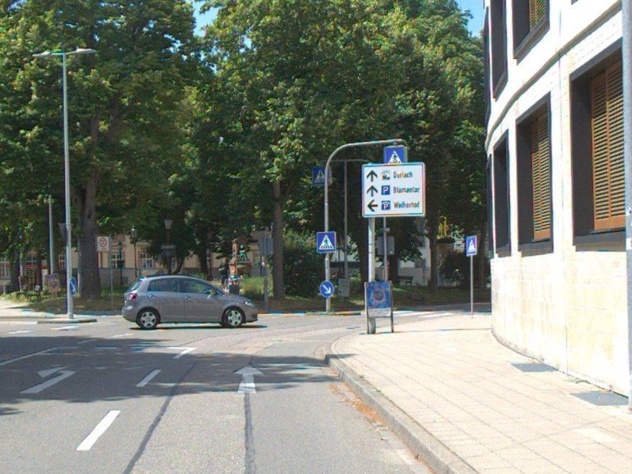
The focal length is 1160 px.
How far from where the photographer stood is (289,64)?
5342 cm

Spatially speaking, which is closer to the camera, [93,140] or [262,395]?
[262,395]

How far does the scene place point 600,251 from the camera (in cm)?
1378

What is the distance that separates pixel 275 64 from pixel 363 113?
445cm

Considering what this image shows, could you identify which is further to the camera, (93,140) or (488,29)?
(93,140)

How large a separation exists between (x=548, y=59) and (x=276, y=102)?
3459 cm

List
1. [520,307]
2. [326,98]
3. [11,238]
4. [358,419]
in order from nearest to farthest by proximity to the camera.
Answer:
[358,419], [520,307], [326,98], [11,238]

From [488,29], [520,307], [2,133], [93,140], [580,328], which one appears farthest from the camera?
[93,140]

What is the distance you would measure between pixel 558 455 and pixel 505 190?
15.2m

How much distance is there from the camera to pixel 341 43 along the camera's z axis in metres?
57.4

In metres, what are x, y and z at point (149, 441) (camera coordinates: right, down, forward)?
(-1.52, 1.77, 10.45)

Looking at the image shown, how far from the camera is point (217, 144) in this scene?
55.1 meters

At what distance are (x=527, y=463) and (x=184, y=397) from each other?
673 cm

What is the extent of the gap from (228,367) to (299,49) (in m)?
33.7

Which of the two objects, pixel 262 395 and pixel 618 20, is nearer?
pixel 618 20

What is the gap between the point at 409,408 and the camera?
12077 millimetres

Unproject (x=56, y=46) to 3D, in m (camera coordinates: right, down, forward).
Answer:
(-10.75, -7.54, 47.92)

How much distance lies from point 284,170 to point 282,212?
4.94 metres

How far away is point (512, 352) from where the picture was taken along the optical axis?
19.9m

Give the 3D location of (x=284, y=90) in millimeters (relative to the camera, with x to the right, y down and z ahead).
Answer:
(-1378, -6062, 50696)

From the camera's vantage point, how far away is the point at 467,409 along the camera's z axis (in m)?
11.8

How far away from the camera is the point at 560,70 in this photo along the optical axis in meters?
15.8

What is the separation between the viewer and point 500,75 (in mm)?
23646
